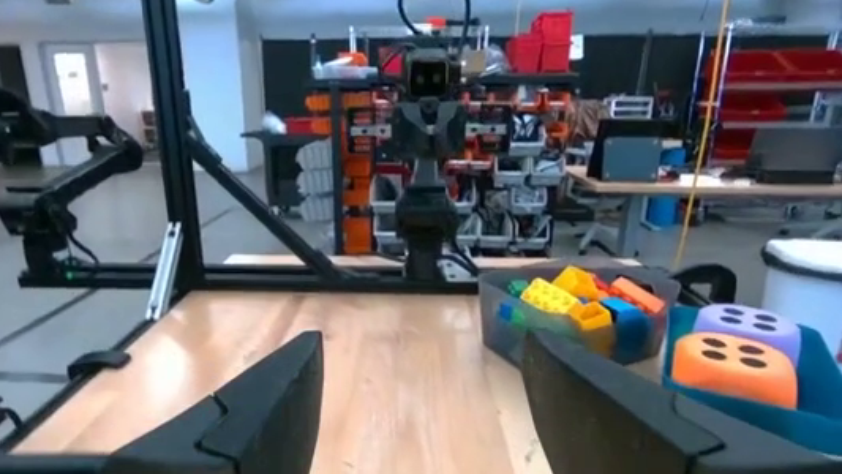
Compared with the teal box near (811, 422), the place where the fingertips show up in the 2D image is higher.
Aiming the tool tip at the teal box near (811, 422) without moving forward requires 295 mm to the right and 173 mm down.
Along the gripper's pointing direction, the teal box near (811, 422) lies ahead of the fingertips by 198 mm.
